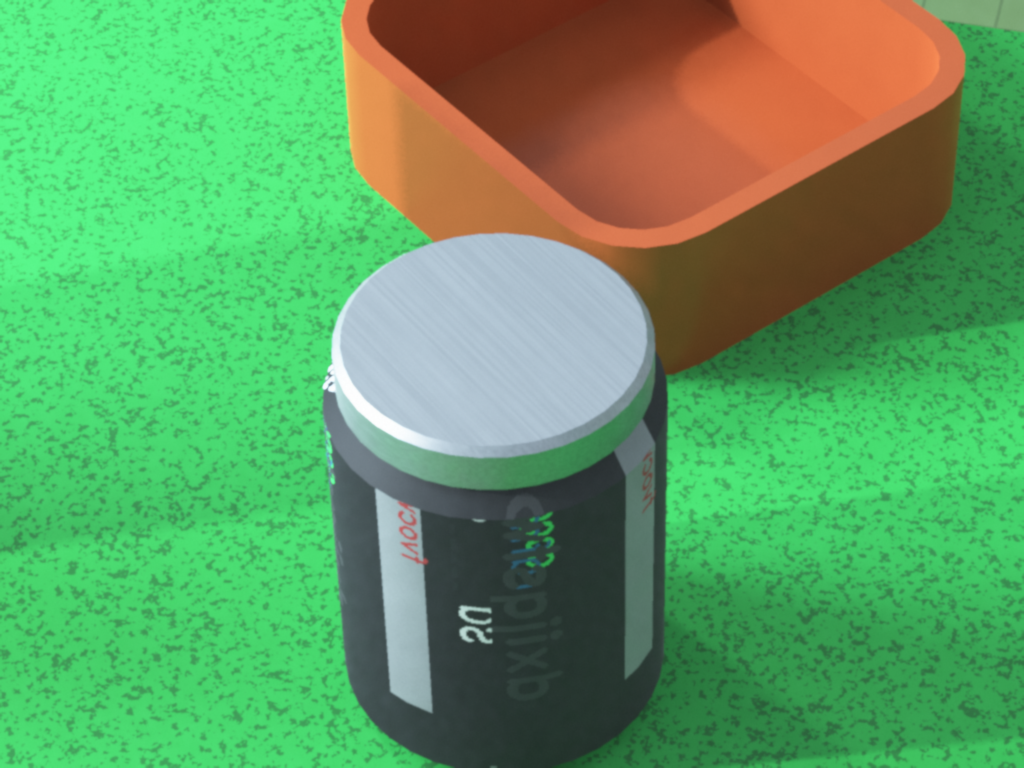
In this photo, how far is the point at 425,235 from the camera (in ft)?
3.286

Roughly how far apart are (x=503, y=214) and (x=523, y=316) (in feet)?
0.528

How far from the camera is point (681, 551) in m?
0.904

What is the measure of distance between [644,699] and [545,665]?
0.165ft

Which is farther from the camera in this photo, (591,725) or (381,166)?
(381,166)

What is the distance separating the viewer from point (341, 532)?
0.815 m

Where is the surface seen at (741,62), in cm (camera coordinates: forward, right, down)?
(105.4, 7.5, -10.6)

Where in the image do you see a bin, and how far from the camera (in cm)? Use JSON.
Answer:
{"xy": [666, 140], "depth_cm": 102.7}

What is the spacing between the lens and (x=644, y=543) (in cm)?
81.0

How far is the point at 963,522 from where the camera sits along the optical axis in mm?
910

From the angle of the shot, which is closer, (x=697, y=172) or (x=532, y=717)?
(x=532, y=717)

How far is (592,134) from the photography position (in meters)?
1.030

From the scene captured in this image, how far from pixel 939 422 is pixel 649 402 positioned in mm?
174

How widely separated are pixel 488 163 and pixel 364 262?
0.067 meters

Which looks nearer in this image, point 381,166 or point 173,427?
point 173,427

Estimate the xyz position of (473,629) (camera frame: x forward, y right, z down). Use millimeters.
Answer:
(802, -10, 61)

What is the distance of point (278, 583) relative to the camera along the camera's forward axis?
0.899 m

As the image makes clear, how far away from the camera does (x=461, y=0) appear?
40.66 inches
